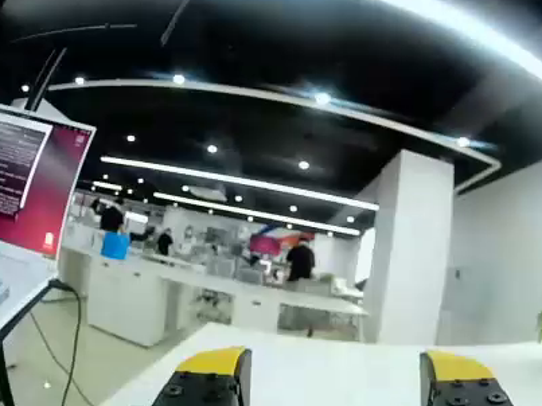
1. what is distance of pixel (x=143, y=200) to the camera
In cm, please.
About 337.6cm.
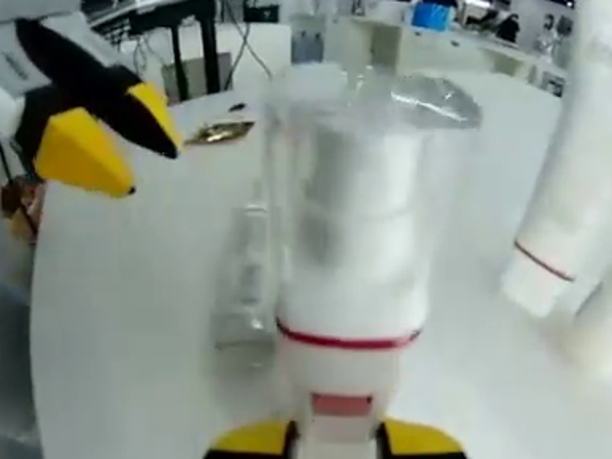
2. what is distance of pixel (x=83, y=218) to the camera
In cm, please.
About 23.9cm.
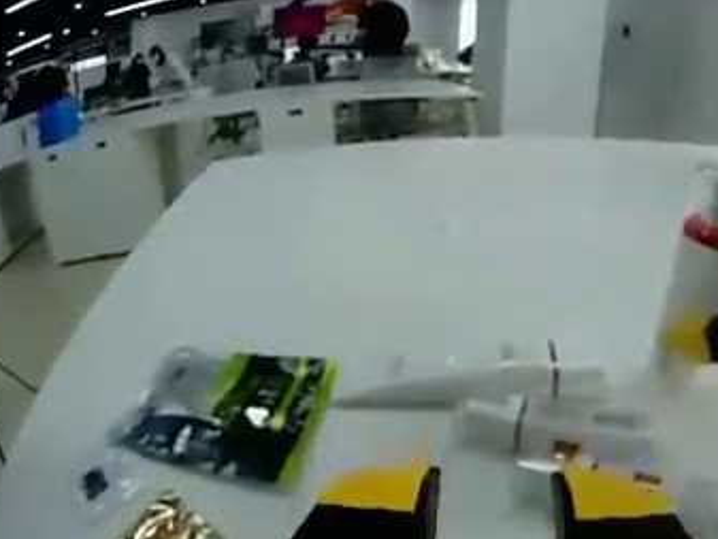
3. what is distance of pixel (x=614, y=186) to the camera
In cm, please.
About 67.9cm.
